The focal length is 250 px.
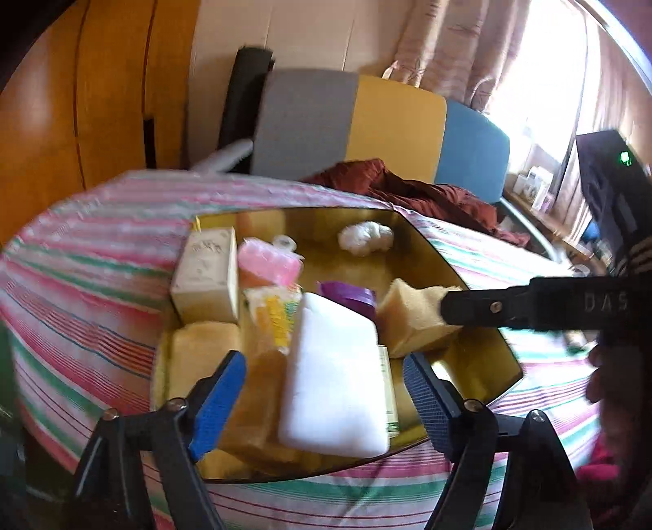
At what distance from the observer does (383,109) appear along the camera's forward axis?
30.87 inches

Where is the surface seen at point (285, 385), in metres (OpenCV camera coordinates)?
(-0.020, 0.052, 0.120)

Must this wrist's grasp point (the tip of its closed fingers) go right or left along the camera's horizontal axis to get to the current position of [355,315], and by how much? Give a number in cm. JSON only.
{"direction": "right", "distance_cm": 2.0}

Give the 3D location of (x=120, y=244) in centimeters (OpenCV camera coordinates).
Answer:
(-31.5, -6.2, 28.8)

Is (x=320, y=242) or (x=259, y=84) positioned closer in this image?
(x=320, y=242)

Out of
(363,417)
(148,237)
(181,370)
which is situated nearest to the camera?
(363,417)

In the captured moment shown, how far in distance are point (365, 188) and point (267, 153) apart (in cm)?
54.8

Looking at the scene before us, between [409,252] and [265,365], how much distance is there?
0.252 meters

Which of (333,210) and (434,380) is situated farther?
(333,210)

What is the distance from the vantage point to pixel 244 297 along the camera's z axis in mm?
238

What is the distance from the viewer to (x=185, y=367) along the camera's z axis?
14.5 cm

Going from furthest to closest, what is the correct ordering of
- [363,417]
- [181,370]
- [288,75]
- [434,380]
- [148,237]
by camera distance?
1. [288,75]
2. [148,237]
3. [181,370]
4. [363,417]
5. [434,380]

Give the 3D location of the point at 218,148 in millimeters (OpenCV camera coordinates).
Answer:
(-495, -638, 966)

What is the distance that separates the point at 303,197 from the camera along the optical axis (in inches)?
17.69

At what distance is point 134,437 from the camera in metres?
0.054

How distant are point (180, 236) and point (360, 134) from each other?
31.88 inches

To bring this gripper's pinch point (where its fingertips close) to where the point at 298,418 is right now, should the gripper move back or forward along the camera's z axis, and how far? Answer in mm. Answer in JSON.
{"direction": "back", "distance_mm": 28}

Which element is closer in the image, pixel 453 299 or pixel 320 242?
pixel 453 299

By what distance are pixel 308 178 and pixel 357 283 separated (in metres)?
0.419

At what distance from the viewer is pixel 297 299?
8.94 inches

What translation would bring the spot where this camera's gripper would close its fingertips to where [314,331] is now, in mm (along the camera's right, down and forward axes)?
(-5, -8, 14)

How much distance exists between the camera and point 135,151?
708 millimetres

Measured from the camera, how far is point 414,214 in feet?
1.605

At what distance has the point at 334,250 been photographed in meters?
0.330

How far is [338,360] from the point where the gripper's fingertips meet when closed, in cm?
1.2

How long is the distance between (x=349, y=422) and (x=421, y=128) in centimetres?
104.9

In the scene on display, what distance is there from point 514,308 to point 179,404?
137 millimetres
